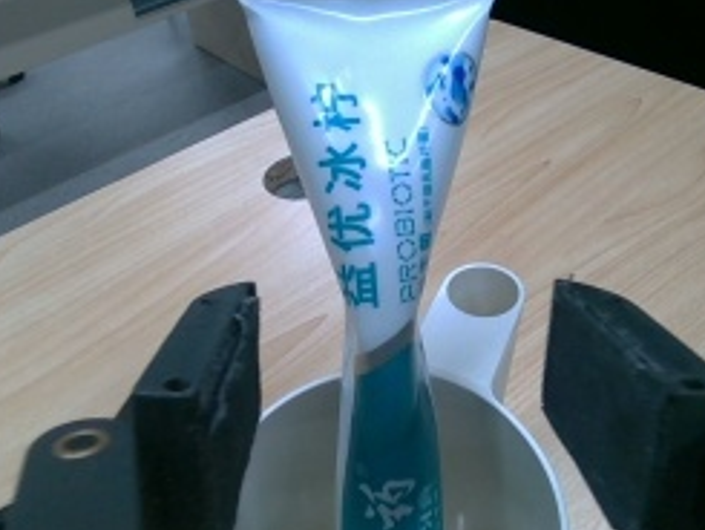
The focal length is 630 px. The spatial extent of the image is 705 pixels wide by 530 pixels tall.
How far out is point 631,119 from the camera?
406 mm

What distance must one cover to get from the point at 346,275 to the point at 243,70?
1835mm

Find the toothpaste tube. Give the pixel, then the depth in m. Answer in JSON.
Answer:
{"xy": [378, 194], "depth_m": 0.107}

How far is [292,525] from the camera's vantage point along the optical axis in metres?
0.162

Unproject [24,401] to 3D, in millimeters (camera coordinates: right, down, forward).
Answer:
(-150, 62, 278)

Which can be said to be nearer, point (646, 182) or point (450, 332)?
point (450, 332)

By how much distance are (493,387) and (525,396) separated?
0.119 metres

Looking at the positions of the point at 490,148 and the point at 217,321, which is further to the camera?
the point at 490,148

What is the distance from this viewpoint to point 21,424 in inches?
10.61

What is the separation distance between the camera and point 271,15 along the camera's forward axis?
0.109m

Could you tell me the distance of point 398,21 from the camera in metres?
0.109

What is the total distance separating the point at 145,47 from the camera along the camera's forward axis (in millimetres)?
2009

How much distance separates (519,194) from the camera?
35.9cm

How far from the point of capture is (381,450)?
0.120 metres

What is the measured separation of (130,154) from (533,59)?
1.285 meters

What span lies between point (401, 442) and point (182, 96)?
1772 mm

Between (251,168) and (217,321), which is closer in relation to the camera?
(217,321)

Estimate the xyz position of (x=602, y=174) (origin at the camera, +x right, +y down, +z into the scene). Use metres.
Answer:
(0.144, -0.052, 0.366)
